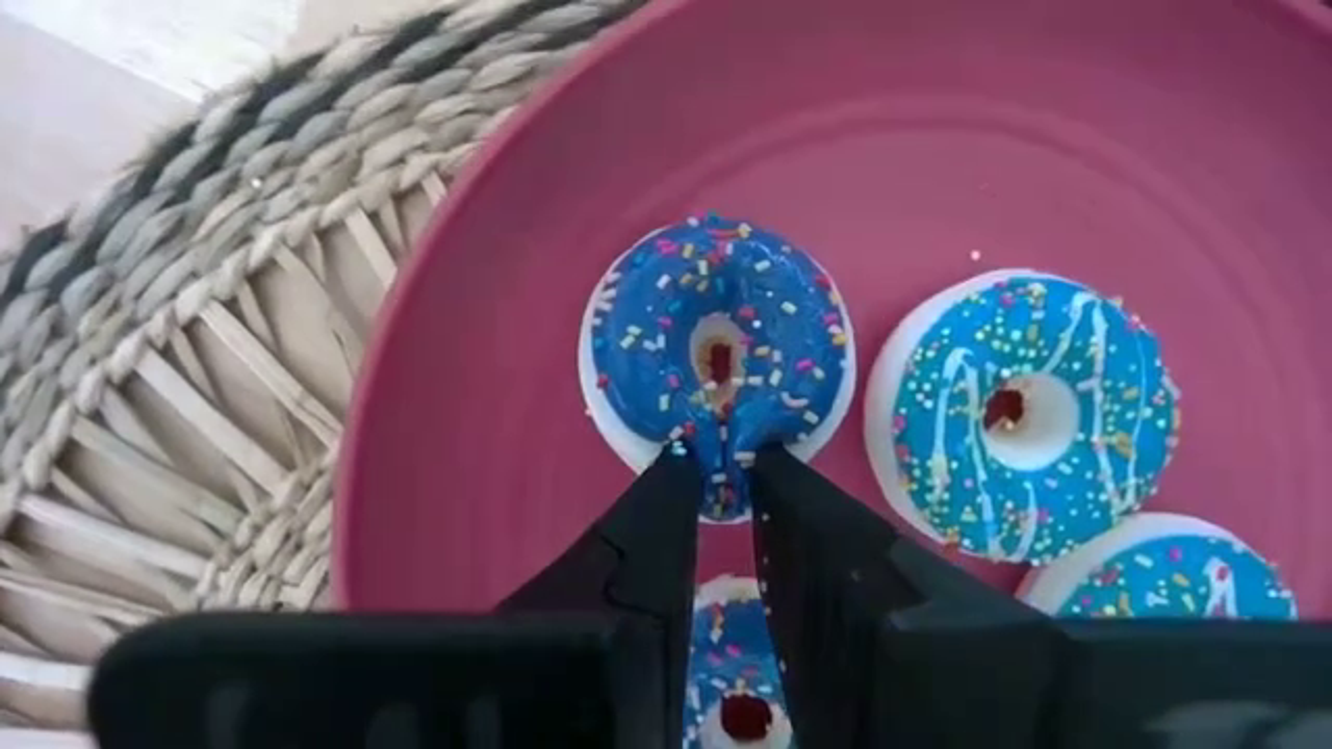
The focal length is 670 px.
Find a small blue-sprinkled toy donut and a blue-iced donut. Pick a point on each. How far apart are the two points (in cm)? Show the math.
Small blue-sprinkled toy donut: pixel (1172, 569), depth ≈ 11.0 cm
Blue-iced donut: pixel (1020, 396), depth ≈ 11.6 cm
Offset across the image ≈ 3.6 cm
Depth offset = 11.6 − 11.0 = 0.6 cm
Total distance = √(offset across the image² + depth offset²) = √(3.6² + 0.6²) = 3.6 cm
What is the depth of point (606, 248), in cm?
11.4
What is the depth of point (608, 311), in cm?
10.6
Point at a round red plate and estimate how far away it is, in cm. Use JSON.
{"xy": [1085, 138], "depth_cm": 10.9}
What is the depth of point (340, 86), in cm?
12.4
